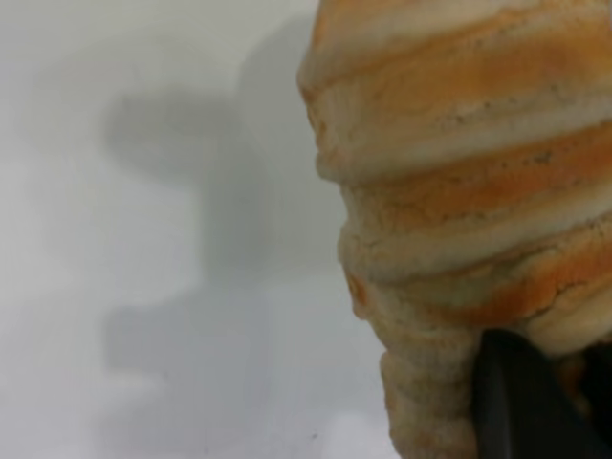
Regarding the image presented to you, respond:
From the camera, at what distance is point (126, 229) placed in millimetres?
210

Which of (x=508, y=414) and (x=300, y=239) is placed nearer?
(x=508, y=414)

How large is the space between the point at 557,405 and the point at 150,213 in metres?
0.156

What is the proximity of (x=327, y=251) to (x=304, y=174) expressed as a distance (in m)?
0.030

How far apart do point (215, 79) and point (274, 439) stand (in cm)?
13.8

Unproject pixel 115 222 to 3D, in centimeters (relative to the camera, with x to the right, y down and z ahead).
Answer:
(-7.0, -0.5, 20.9)

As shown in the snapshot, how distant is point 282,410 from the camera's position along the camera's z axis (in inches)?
8.98

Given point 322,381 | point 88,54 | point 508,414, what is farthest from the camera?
point 322,381

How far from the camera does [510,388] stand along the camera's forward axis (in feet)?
0.326

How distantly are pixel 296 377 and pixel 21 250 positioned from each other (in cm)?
11.0

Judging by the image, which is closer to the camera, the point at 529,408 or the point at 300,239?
the point at 529,408

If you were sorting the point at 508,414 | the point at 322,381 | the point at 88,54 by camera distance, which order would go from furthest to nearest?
the point at 322,381 > the point at 88,54 > the point at 508,414

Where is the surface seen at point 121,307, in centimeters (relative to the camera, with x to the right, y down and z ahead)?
(-6.9, 2.6, 21.4)

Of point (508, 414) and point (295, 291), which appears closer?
point (508, 414)

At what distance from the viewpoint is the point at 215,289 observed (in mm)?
218

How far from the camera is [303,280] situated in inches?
8.78

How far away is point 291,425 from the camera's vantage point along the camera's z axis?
0.229 m

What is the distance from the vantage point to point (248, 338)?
0.730ft

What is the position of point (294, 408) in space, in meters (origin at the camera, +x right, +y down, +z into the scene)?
(-0.007, 0.067, 0.229)

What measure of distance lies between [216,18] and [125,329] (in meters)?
0.116

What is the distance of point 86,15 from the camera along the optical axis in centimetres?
19.8

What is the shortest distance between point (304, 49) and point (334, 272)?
0.083m

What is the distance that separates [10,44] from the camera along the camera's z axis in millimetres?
195
